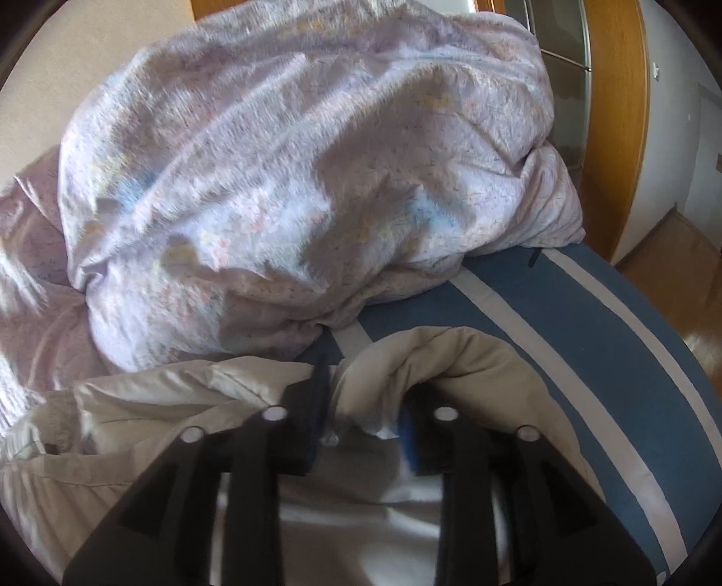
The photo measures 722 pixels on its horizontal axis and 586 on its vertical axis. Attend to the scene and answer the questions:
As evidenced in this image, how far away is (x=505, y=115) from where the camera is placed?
0.618 feet

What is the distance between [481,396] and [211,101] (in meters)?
0.233

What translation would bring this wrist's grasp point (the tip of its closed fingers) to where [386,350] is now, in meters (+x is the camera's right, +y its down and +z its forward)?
(0.009, -0.014, -0.019)

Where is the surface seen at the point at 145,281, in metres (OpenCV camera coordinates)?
(-0.157, -0.009, 0.158)

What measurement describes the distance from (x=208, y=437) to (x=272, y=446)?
2.1 centimetres

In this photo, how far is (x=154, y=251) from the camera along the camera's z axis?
0.525ft

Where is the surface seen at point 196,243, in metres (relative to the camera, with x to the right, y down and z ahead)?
(-0.115, -0.036, 0.168)

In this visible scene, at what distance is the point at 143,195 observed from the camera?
0.143m

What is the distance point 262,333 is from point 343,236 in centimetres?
9.7

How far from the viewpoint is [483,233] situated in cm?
21.9

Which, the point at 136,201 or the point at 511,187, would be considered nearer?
the point at 136,201

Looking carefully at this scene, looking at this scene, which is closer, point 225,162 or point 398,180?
point 225,162

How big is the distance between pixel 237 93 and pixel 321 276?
149 mm

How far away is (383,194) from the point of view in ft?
0.598

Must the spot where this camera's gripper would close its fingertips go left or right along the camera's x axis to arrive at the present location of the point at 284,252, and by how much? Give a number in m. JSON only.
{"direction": "left", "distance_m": 0.049}

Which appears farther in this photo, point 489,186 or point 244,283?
point 489,186

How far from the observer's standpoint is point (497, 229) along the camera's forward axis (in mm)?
215

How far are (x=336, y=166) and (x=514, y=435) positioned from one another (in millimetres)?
156

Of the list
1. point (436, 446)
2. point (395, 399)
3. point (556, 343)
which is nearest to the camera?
point (436, 446)

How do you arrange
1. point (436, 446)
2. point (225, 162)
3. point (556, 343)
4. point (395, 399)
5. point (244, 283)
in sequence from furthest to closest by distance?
1. point (556, 343)
2. point (244, 283)
3. point (225, 162)
4. point (395, 399)
5. point (436, 446)

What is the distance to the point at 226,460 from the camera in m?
0.062

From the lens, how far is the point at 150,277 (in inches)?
6.24

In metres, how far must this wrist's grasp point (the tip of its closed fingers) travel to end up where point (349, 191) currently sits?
0.104

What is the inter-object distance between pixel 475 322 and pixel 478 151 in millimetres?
151

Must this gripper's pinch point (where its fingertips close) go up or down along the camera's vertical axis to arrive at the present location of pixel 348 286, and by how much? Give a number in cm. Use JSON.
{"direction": "up", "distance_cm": 4.3}

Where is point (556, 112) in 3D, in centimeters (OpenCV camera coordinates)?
(73.3, -68.0, 66.7)

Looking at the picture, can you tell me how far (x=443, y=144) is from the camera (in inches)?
7.51
